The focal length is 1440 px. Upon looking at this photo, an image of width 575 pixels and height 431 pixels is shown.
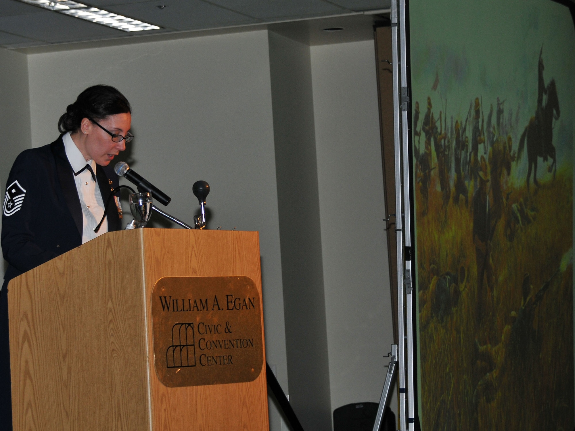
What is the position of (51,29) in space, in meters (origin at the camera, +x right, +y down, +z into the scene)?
(-1.41, -1.11, 8.61)

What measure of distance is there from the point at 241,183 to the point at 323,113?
5.00ft

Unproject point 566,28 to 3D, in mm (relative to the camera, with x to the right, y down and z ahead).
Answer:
(1722, -1153, 8873)

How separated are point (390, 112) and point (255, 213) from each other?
1.09 meters

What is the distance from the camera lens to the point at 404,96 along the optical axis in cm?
471

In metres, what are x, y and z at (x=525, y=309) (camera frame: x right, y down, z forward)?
(1.24, 0.49, 7.47)

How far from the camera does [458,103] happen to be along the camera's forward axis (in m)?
5.82

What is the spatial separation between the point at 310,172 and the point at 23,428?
6.41 metres

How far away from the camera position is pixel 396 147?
4654 mm

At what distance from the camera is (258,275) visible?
421 centimetres

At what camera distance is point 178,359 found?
12.1 ft

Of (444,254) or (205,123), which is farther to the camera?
(205,123)

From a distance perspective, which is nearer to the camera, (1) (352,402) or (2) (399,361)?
(2) (399,361)

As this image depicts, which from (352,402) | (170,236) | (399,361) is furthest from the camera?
(352,402)

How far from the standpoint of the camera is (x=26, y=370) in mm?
3931

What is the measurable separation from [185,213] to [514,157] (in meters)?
2.87

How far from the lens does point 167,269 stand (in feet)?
12.1

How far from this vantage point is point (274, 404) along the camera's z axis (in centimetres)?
934

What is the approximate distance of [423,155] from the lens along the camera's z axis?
5145 millimetres

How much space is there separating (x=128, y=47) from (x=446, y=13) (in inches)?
166

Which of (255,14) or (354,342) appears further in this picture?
(354,342)

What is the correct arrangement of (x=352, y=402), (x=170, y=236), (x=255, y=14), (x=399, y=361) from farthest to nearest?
1. (x=352, y=402)
2. (x=255, y=14)
3. (x=399, y=361)
4. (x=170, y=236)

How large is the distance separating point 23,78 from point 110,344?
6285 millimetres
